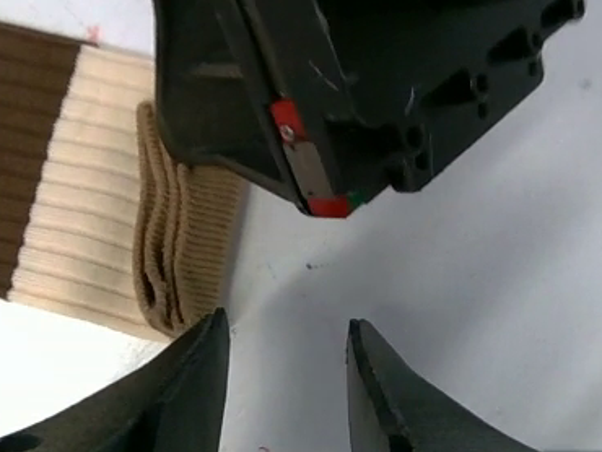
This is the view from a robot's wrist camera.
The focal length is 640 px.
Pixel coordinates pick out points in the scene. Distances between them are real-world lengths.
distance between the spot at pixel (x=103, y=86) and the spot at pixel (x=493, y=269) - 12.7 cm
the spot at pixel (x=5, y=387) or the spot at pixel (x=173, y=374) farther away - the spot at pixel (x=5, y=387)
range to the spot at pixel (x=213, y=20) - 12.8 cm
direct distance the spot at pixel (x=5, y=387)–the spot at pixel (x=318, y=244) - 10.0 cm
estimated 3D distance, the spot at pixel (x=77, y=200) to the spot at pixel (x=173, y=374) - 9.6 cm
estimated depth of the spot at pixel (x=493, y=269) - 19.0 cm
